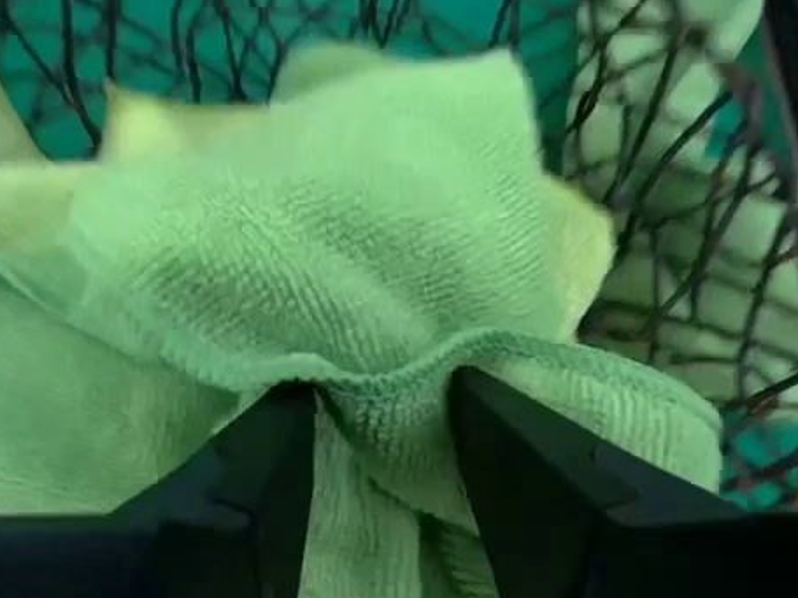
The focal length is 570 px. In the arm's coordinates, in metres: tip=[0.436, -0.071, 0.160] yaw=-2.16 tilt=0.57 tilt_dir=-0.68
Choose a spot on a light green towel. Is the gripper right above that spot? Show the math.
Light green towel: at (290, 293)
Spot straight below the gripper: (380, 404)
Gap right in the image ≈ -0.018 m
Gap up in the image ≈ 0.019 m
Image right, in the arm's axes = (cos(yaw), sin(yaw)) = (cos(-2.16), sin(-2.16)) = (-0.556, -0.831)
Image up, in the arm's axes = (-sin(yaw), cos(yaw)) = (0.831, -0.556)
Move = gap right × image right + gap up × image up = -0.018 × (-0.556, -0.831) + 0.019 × (0.831, -0.556) = (0.026, 0.004) m
Target = tip + move = (0.436, -0.071) + (0.026, 0.004) = (0.462, -0.067) m
Distance to move = √(0.026² + 0.004²) = 0.026 m
Lined up (within 0.02 m)? 0.026 ≥ 0.02, so no
